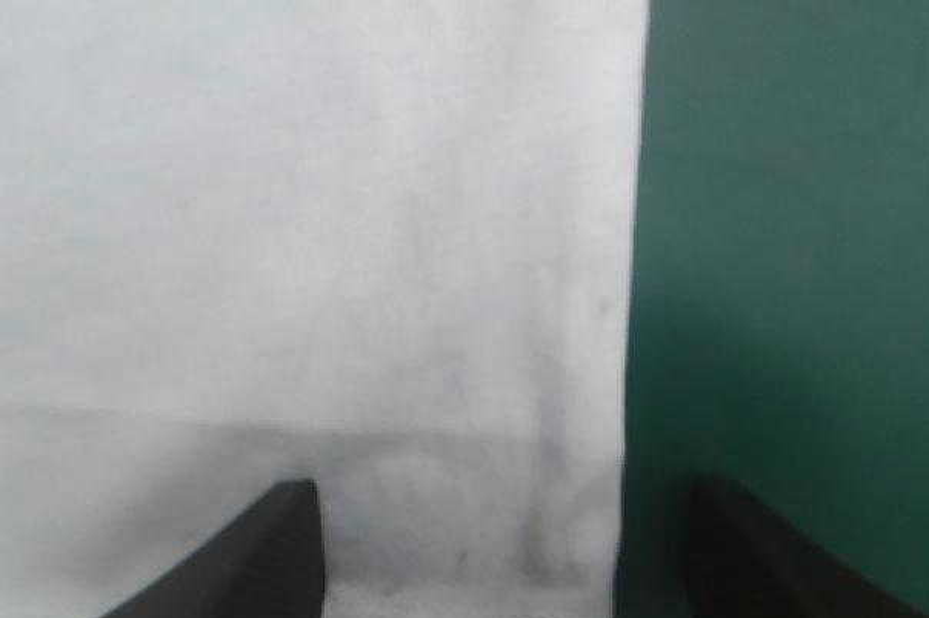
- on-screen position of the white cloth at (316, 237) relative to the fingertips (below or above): above
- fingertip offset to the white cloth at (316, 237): left 0.03 m, up 0.05 m, forward 0.00 m
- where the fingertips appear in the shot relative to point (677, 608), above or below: above
